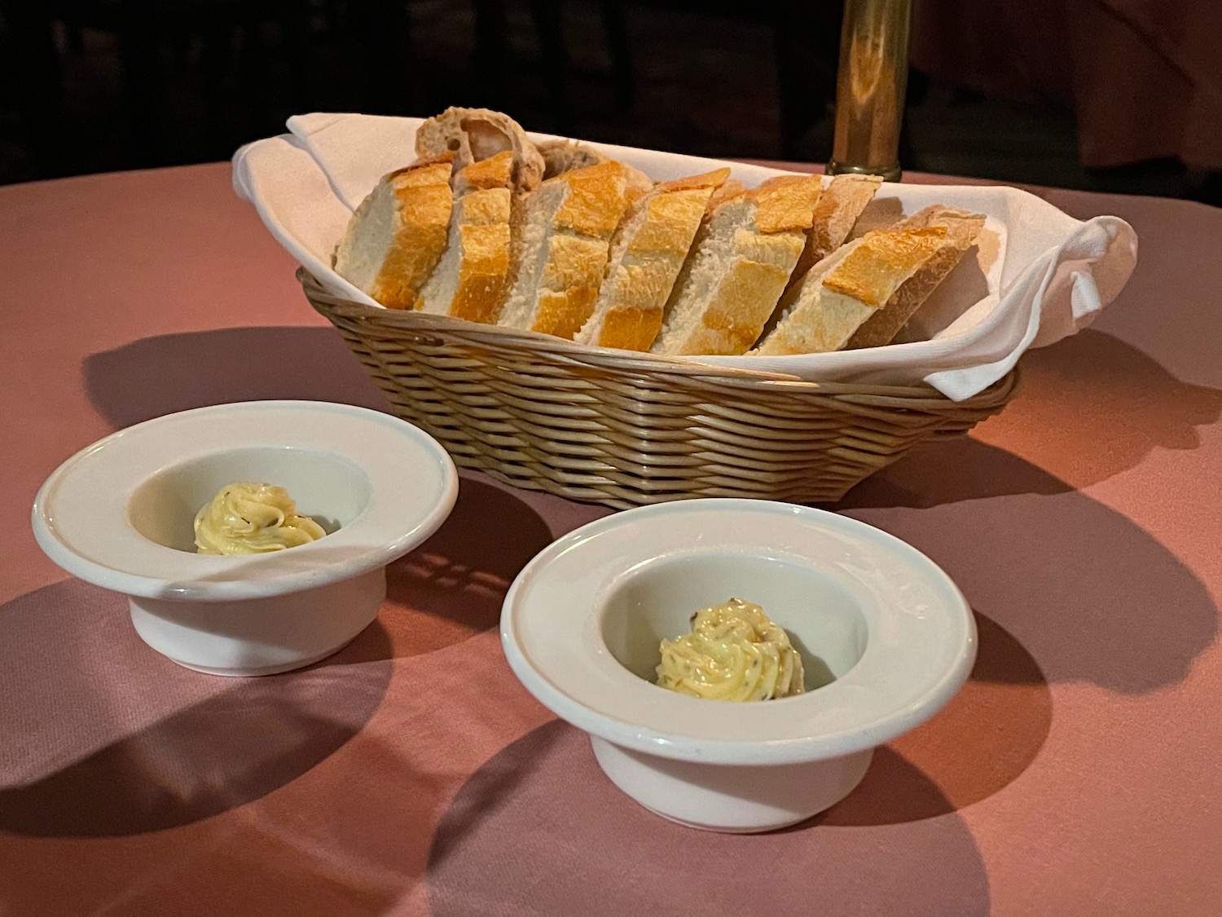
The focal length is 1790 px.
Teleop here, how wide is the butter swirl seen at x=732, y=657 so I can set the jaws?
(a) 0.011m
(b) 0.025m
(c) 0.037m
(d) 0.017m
(c) 0.037m
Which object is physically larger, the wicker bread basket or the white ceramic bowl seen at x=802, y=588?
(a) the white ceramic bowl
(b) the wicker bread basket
(b) the wicker bread basket
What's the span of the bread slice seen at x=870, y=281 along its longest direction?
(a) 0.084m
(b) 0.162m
(a) 0.084m
